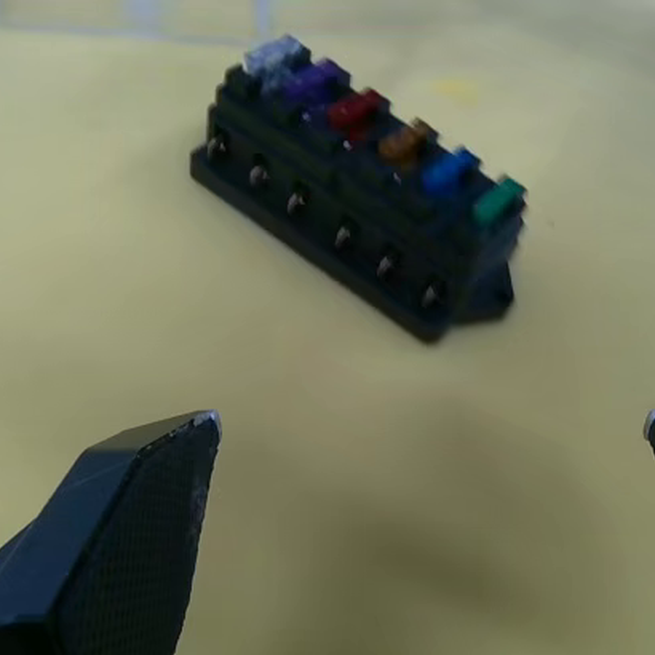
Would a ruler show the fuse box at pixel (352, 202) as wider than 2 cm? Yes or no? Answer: yes
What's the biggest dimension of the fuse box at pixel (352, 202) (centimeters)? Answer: 10.8
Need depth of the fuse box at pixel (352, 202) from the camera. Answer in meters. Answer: 0.181
